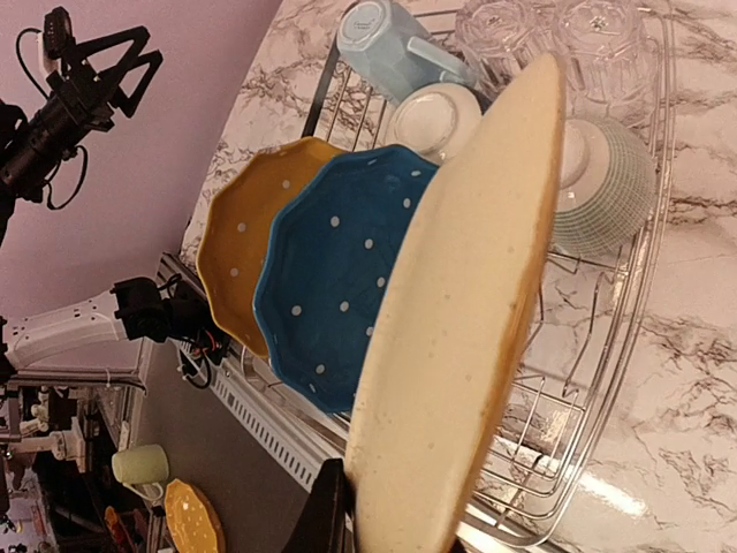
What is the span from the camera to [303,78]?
0.551 m

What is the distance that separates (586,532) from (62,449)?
145.9cm

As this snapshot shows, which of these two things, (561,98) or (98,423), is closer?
(561,98)

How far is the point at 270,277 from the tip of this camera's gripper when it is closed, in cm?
15.4

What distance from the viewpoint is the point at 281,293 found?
24.6 centimetres

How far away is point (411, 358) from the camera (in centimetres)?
7.4

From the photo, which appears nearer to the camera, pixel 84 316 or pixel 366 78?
pixel 366 78

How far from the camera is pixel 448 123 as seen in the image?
0.289 metres

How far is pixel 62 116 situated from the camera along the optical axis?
284 mm

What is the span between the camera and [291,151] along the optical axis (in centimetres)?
31.1

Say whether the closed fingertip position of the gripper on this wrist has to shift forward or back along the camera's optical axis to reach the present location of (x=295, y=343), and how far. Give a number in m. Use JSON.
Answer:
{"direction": "forward", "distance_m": 0.166}

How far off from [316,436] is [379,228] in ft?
0.925

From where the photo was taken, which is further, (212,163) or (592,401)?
(212,163)

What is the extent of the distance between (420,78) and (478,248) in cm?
31.7

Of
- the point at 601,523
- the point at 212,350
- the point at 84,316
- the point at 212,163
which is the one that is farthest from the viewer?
the point at 212,163

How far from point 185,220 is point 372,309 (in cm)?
62.0

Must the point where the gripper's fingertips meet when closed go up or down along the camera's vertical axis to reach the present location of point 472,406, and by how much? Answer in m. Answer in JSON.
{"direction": "up", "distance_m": 0.033}

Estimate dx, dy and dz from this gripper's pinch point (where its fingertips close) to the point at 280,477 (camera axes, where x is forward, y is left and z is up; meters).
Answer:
(0.381, 0.106, -0.219)

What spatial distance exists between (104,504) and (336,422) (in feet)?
11.444

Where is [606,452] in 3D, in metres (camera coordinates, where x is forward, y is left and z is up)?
(0.258, -0.201, -0.145)

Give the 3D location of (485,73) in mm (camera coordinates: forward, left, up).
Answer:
(280, -101, 161)

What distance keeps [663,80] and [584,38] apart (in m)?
0.133

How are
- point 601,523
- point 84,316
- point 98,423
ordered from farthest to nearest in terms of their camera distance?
point 98,423, point 84,316, point 601,523

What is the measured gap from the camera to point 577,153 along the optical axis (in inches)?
8.66

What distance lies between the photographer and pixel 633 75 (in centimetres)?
20.7

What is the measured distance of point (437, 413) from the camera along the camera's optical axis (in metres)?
0.060

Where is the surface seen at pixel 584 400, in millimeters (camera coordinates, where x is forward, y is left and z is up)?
(278, -184, -103)
